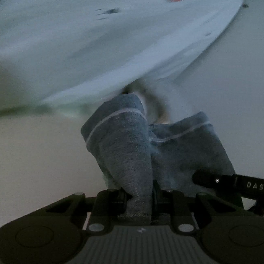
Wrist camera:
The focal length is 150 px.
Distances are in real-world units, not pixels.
The segment joining the spot at x=59, y=147 and the spot at x=70, y=183 has a length of 10.6 centimetres.
In terms of distance to the camera, between the spot at x=59, y=147 and the spot at x=70, y=183 the larger belongs to the spot at x=59, y=147.
The spot at x=260, y=162 sits 46.0 centimetres from the camera.
Along the camera's viewing axis, the spot at x=31, y=111 is 39.5 centimetres out.
Comparing the spot at x=40, y=163 and the spot at x=249, y=165, the more distant object is the spot at x=249, y=165.
The depth of the spot at x=159, y=92 is 53.9 centimetres.
A straight line from the spot at x=31, y=111 to the spot at x=249, y=165 would be 83.5 centimetres long.
